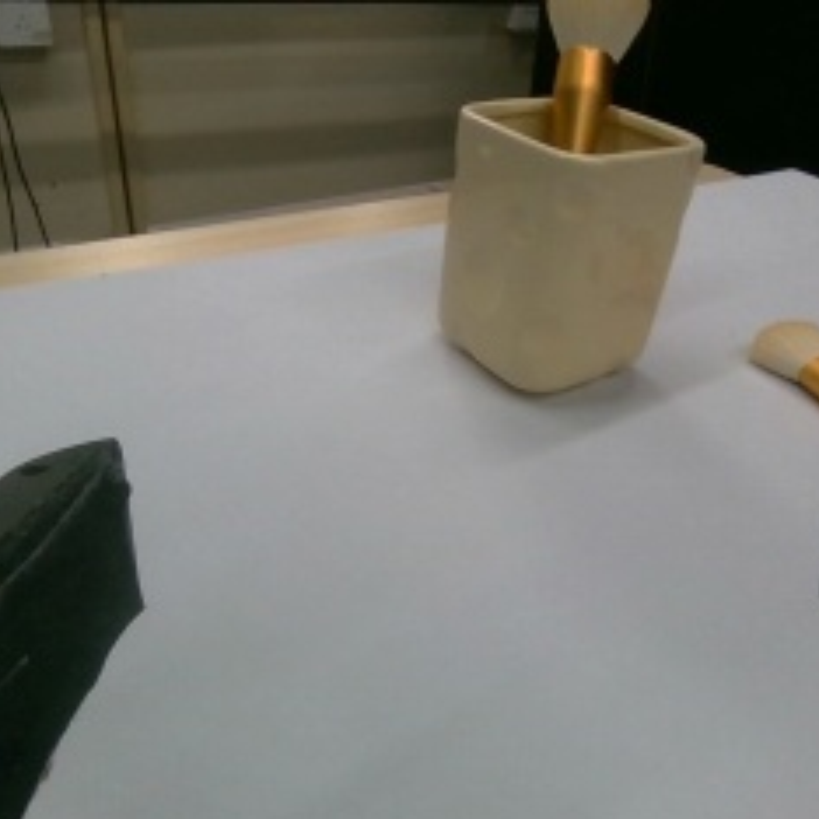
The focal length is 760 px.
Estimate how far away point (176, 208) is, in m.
1.509
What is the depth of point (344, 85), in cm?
155.9
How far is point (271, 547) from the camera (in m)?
0.254
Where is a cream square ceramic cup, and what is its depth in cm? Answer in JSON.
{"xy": [565, 218], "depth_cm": 28.5}
